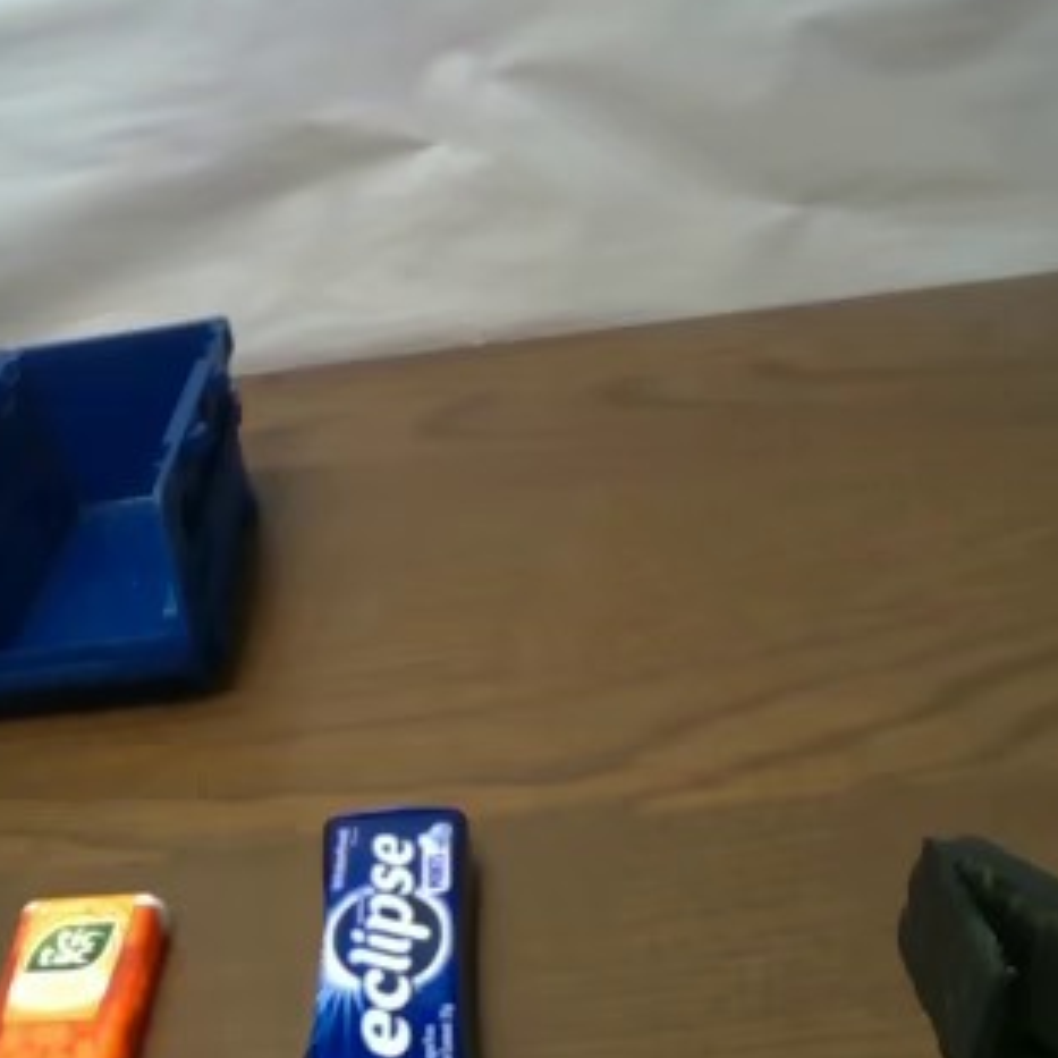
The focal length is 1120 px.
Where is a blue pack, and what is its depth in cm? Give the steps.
Pixel: (392, 1035)
Endpoints: (321, 953), (471, 950)
Span in pixels = sqrt((471 - 321)^2 + (953 - 950)^2) = 150 px
Actual span: about 3.5 cm
Distance = focal length * actual span / span in pixels = 1120 * 3.5 / 150 = 26.1 cm
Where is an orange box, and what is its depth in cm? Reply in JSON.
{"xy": [83, 967], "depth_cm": 27.6}
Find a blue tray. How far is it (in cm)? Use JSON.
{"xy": [8, 457], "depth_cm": 44.6}
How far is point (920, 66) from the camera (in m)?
0.539
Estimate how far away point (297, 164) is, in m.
0.556
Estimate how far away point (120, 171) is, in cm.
55.7
